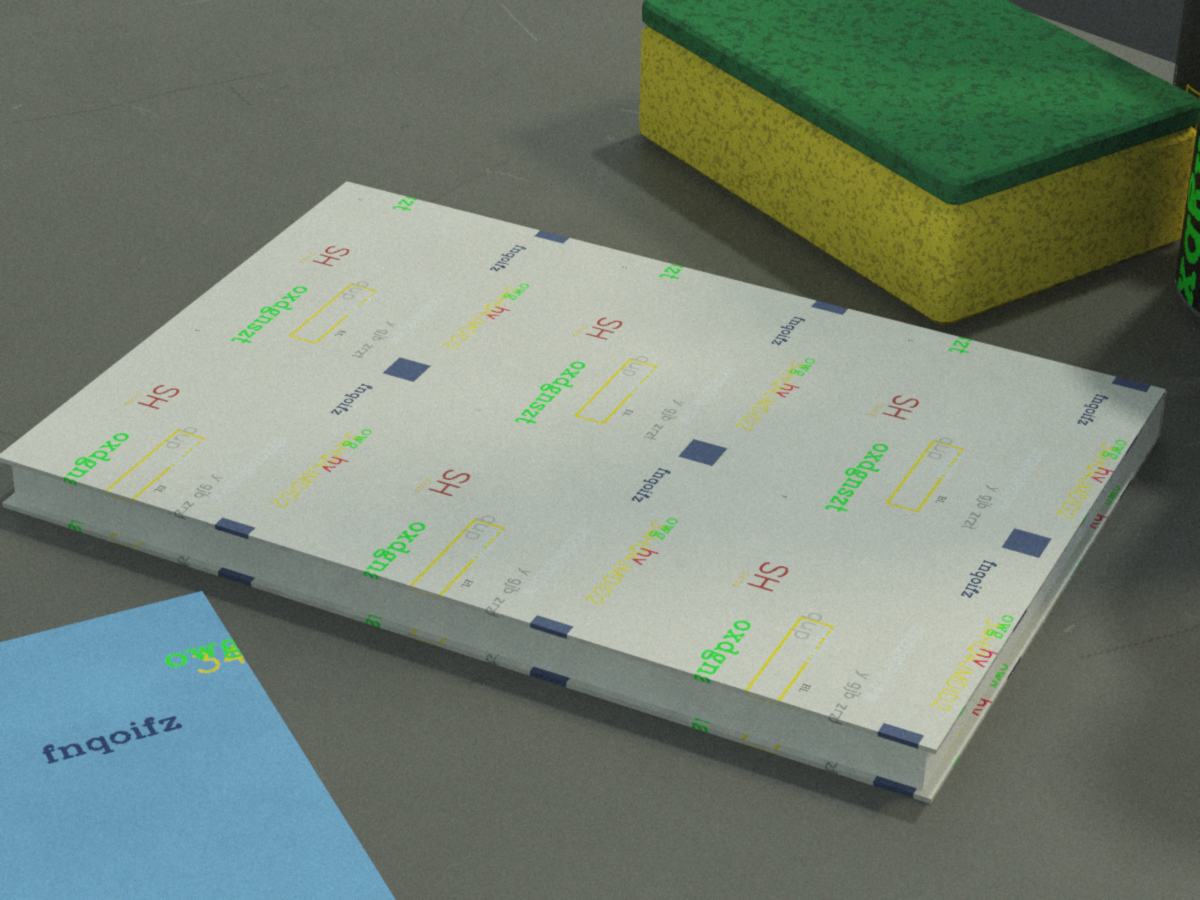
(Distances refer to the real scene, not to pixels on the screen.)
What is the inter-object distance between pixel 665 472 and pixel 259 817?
0.128m

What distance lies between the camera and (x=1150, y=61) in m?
0.702

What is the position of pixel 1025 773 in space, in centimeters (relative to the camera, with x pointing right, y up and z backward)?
(7.0, -5.4, -46.5)

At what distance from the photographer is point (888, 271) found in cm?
59.5

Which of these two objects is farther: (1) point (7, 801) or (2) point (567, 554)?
(2) point (567, 554)

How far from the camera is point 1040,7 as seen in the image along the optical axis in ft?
9.357

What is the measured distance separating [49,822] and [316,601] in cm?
9.2

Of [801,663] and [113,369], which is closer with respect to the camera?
[801,663]

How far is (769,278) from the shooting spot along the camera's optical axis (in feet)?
1.984

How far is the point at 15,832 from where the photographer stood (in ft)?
1.367

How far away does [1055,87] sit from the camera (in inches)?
23.88

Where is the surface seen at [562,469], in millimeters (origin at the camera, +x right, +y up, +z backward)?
(-7, -4, -519)

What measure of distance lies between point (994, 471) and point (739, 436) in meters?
0.048

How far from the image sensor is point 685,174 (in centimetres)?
64.5

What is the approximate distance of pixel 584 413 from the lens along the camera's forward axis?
0.536 metres

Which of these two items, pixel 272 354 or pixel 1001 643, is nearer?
pixel 1001 643

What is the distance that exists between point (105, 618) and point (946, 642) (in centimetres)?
14.1

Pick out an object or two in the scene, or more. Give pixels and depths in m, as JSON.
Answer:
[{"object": "book", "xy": [610, 476], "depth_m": 0.518}]
